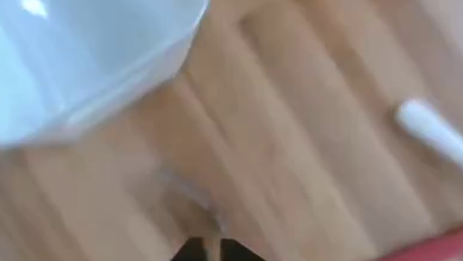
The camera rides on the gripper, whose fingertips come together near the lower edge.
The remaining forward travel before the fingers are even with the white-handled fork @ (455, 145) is 157 mm.
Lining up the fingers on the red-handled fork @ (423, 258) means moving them 152 mm to the right and 79 mm down.
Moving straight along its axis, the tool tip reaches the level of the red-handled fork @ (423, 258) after 129 mm.
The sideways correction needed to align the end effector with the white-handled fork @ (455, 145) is 176 mm to the right.
